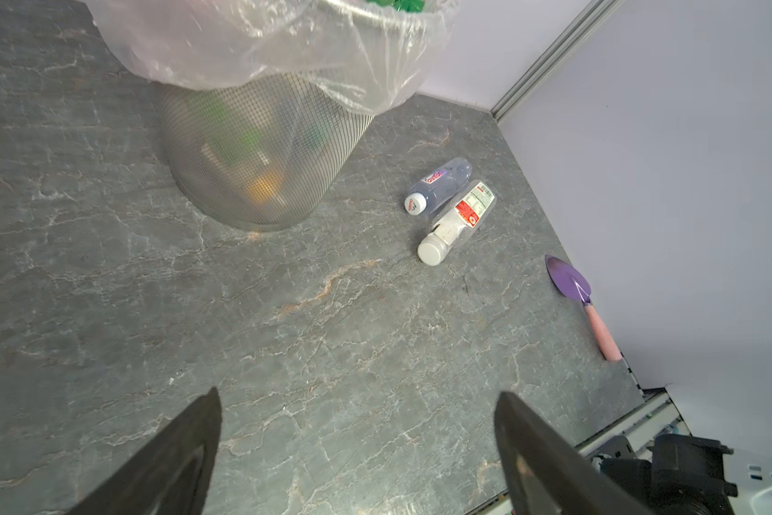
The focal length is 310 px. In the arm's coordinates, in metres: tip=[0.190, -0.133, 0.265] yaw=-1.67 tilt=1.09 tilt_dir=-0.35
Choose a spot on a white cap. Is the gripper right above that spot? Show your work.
White cap: pixel (415, 202)
Where the gripper would land: (230, 439)
Gap right in the picture ≈ 0.223 m
Gap up in the picture ≈ 0.307 m
Picture right, in the arm's axes = (cos(yaw), sin(yaw)) = (cos(-1.67), sin(-1.67)) = (-0.099, -0.995)
Picture up, in the arm's axes = (-sin(yaw), cos(yaw)) = (0.995, -0.099)
Move = gap right * picture right + gap up * picture up = 0.223 * (-0.099, -0.995) + 0.307 * (0.995, -0.099) = (0.283, -0.252) m
New position = tip + move = (0.190, -0.133) + (0.283, -0.252) = (0.473, -0.385) m
Length of the move = sqrt(0.283^2 + (-0.252)^2) = 0.379 m
Lined up (within 0.02 m)? 0.379 >= 0.02, so no
